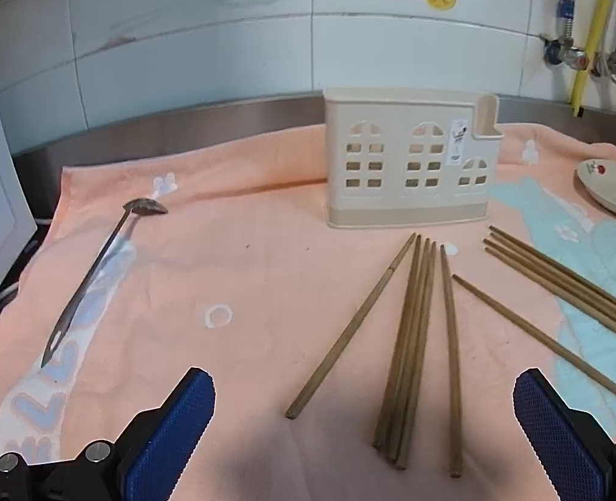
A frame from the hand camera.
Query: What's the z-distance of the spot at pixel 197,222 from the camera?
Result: 42.7 cm.
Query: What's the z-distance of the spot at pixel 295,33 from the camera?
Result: 42.4 cm.
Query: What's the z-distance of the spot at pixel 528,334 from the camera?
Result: 26.3 cm.
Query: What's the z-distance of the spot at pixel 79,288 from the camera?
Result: 32.6 cm.
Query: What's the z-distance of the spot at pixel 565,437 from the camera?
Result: 6.3 cm.
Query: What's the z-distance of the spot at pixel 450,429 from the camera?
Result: 20.8 cm.
